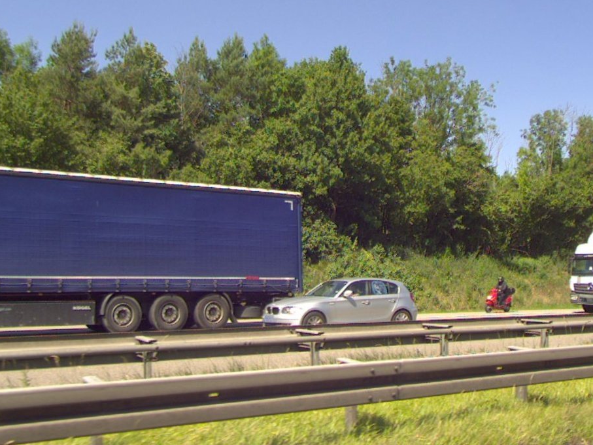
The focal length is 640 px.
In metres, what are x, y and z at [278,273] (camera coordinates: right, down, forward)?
(-0.55, 1.49, 19.33)

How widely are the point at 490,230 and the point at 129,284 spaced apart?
101 feet

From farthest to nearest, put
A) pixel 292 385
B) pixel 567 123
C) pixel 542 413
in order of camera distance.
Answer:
pixel 567 123 → pixel 542 413 → pixel 292 385

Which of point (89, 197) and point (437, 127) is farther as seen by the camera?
point (437, 127)

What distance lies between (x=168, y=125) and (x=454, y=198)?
19.0 m

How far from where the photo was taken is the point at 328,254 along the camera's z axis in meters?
20.3

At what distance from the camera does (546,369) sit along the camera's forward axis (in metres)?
5.76

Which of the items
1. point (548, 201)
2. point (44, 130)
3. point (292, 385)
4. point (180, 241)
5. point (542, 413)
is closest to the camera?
point (292, 385)

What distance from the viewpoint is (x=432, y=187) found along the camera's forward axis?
1621 inches

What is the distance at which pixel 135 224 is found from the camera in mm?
17006

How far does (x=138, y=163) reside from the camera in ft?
108

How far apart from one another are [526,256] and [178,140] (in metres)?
23.9

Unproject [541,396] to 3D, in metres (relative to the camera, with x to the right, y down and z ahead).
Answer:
(2.25, 1.54, 5.94)

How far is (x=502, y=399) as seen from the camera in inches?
228

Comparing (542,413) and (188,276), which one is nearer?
(542,413)

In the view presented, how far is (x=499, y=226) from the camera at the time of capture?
46.9 meters

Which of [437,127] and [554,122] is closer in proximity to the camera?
[437,127]

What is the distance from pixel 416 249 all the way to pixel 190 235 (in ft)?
81.8

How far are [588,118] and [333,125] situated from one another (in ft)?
134

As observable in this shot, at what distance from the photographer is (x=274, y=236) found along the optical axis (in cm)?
1931

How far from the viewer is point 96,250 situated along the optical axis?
16335mm

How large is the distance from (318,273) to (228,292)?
317 cm

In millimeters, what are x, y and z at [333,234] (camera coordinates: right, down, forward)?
(1153, 381, 20501)
